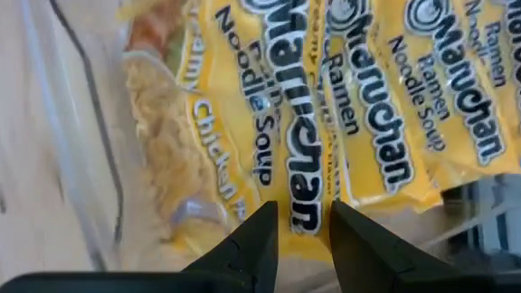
Give me the side offset to the yellow packets located at [347, 99], measured from the fingertips.
0.019 m right
What's the camera's distance to the yellow packets located at [347, 99]?
0.124 m
